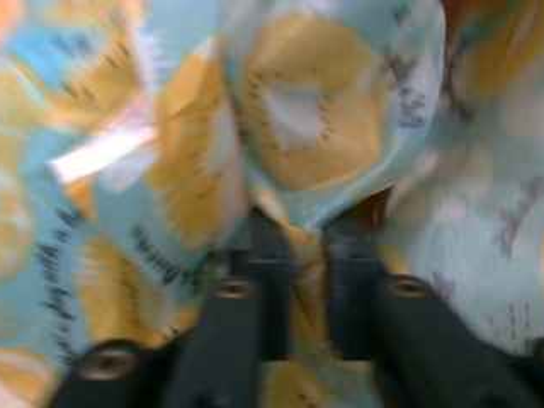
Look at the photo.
What is the depth value of the surface at (215,315)?
~64 mm
How far from the camera would you say the bag at pixel (308,119) is?
~97 mm
I need the actual distance from the surface at (345,38) to the bag at pixel (308,119), not the on-screen one.
~22 mm
Based on this photo, what's the distance between the surface at (182,262) and the surface at (271,82)?
~52 mm
Any idea how far the surface at (116,327) is from the surface at (24,238)?
~35 mm
Please tell me the depth of the surface at (345,38) as seen from the camera.
~92 mm
What's the depth to the surface at (24,238)?
~99 mm
Compute the depth of the surface at (182,262) in camera coordinates.
~96 mm
